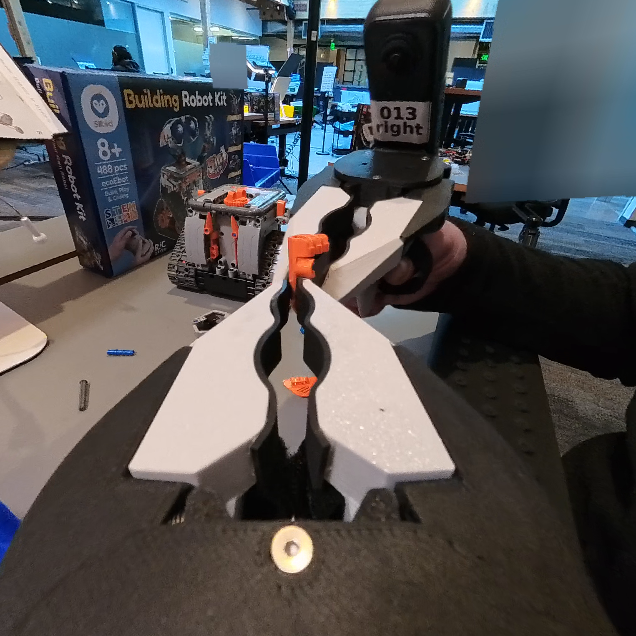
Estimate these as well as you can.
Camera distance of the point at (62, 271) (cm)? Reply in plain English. The z-distance from the camera to the point at (62, 271) is 42.7 centimetres.
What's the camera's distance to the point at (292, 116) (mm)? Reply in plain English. The point at (292, 116) sits 3659 millimetres from the camera.
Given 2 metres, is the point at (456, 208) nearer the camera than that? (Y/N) N
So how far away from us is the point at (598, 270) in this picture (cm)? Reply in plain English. Looking through the camera, the point at (598, 270) is about 31.6 centimetres away.
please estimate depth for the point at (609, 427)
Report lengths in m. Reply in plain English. The camera is separated from the point at (609, 427) by 1.347 metres.
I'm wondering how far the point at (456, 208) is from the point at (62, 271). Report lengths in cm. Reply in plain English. distance from the point at (62, 271) to the point at (456, 208) is roughly 301.8 centimetres
